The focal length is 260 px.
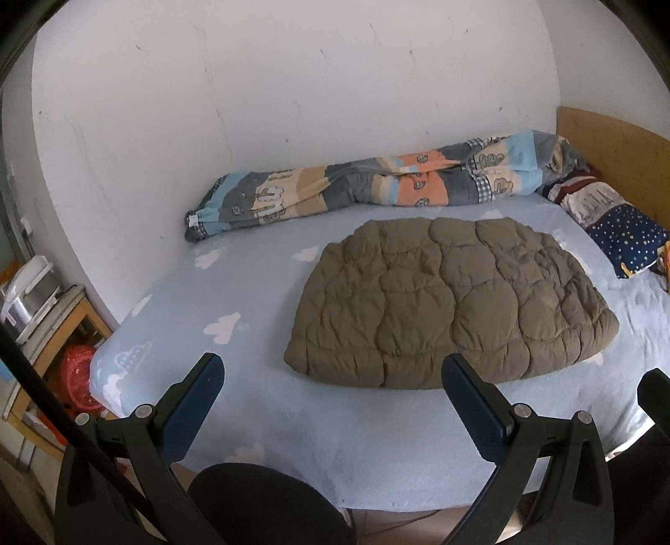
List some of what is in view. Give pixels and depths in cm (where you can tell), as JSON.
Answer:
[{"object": "rolled patchwork duvet", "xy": [377, 180], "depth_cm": 84.5}, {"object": "starry blue pillow", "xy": [624, 239]}, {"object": "puffy olive-brown quilted garment", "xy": [452, 302], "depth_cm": 31.4}, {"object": "rice cooker", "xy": [34, 294]}]

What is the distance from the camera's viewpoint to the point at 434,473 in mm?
234

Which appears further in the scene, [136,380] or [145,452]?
[136,380]

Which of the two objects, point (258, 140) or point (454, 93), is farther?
point (258, 140)

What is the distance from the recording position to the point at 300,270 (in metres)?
0.651

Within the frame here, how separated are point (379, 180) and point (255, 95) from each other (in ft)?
2.883

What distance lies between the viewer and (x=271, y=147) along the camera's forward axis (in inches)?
49.23

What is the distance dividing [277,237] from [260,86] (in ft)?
2.982

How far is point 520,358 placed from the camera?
25.0 cm

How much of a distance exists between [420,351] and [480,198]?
730 mm

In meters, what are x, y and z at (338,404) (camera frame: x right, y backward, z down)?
(0.006, -0.340, 0.178)

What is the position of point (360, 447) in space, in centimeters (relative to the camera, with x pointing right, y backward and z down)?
(3.4, -28.4, 21.7)

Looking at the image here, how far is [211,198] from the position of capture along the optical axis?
101.2 centimetres

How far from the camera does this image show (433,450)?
257mm

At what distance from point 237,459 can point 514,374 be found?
0.398m

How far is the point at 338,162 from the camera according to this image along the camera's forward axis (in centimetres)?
126.1

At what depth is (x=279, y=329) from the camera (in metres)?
0.494

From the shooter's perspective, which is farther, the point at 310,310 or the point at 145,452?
the point at 310,310
